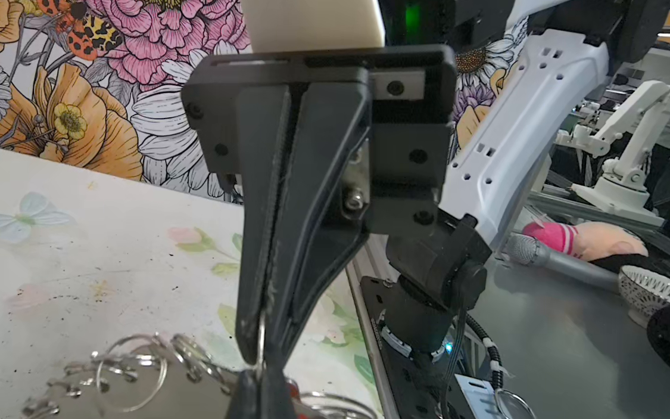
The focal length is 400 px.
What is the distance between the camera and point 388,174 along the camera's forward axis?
164mm

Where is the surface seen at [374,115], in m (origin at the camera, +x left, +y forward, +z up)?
(-0.014, 0.156, 0.034)

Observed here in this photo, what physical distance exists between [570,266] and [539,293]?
11.0 cm

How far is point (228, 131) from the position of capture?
15.6 centimetres

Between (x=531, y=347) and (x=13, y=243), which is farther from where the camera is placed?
(x=531, y=347)

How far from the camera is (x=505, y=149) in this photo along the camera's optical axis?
414mm

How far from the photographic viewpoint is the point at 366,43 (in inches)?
5.78

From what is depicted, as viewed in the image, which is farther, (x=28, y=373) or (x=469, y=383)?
(x=469, y=383)

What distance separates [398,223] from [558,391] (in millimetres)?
429

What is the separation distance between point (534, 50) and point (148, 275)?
45.6cm

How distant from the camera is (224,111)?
5.82 inches

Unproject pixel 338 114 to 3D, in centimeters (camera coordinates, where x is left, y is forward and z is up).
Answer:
(0.0, 12.8, 2.9)

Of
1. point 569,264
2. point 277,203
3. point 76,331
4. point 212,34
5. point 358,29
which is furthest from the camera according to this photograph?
point 569,264

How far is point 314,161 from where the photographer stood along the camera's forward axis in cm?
12.2

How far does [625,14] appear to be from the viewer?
388 millimetres

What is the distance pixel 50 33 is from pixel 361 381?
65.6 cm

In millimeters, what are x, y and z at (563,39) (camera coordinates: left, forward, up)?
(-209, 407, 151)

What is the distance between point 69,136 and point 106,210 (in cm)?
23.7

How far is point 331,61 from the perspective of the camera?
0.487 ft

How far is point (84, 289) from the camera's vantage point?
377mm

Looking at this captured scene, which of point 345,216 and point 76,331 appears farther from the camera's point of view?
point 76,331

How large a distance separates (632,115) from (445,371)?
103.6cm

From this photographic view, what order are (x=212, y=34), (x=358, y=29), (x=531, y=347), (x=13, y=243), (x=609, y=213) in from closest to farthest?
(x=358, y=29) < (x=13, y=243) < (x=531, y=347) < (x=212, y=34) < (x=609, y=213)
